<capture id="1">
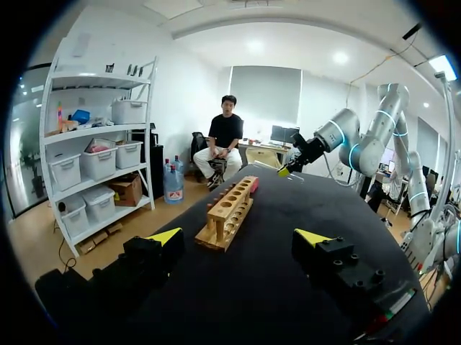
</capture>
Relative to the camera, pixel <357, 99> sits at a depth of 1.92 m.
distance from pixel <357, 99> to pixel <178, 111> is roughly 3.29 m
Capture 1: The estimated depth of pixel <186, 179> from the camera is 2.65 m.
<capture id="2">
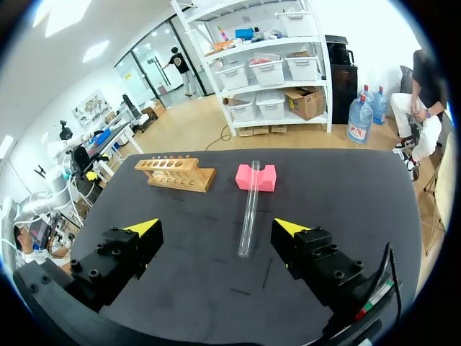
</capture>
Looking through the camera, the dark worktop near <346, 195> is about 0.23 m away.
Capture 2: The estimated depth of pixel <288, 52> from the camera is 1.20 m.
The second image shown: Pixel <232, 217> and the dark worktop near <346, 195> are 0.24 m apart.
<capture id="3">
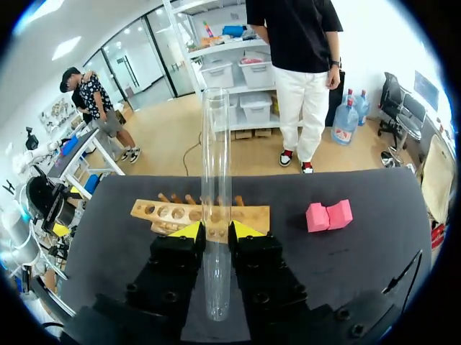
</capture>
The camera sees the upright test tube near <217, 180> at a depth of 0.10 m.
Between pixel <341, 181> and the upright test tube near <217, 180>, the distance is 0.33 m.
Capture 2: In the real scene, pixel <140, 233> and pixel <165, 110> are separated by 4.58 m, point to point.
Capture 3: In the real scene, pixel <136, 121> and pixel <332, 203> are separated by 3.62 m, point to point.
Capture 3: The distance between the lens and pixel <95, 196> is 0.42 m.
